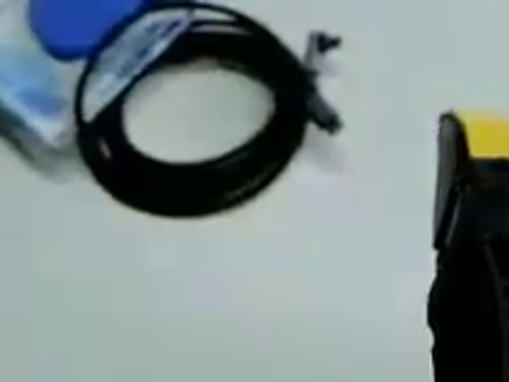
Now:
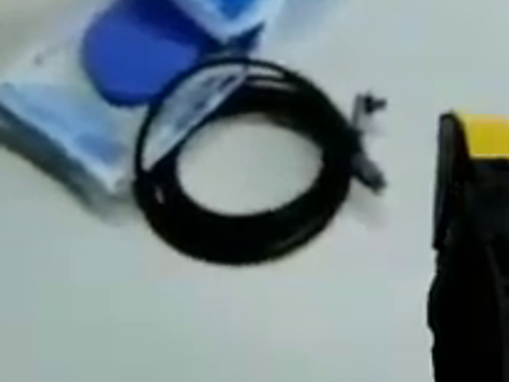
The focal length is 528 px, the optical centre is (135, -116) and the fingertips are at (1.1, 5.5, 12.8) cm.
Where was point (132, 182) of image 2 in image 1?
[75, 134]
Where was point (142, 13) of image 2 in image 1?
out of view
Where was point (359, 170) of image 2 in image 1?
[314, 112]
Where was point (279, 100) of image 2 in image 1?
[227, 43]
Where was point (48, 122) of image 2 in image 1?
out of view
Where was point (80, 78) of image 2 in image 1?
[26, 35]
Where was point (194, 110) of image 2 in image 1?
[137, 57]
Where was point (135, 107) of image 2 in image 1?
[77, 59]
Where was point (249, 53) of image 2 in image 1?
out of view
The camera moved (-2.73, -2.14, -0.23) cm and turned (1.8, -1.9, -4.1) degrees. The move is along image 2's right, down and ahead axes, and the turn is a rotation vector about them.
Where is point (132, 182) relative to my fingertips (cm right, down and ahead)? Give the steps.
In image 1: (75, 134)
Lens distortion: too large to triangulate
Depth ≈ 22.0 cm
Right of the camera ≈ -0.1 cm
Down from the camera ≈ 14.0 cm
Offset = (right, down, depth) − fingertips = (-0.1, 14.0, 22.0) − (1.1, 5.5, 12.8) = (-1.2, 8.5, 9.2) cm
If I closed now, would that point be between the fingertips? no
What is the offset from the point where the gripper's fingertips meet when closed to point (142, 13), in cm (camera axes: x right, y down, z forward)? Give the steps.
In image 1: out of view, so can't triangulate
Depth ≈ 32.4 cm
Right of the camera ≈ 0.5 cm
Down from the camera ≈ 8.1 cm
Offset = (right, down, depth) − fingertips = (0.5, 8.1, 32.4) − (1.1, 5.5, 12.8) = (-0.6, 2.6, 19.6) cm
If I closed now, would that point be between the fingertips? no
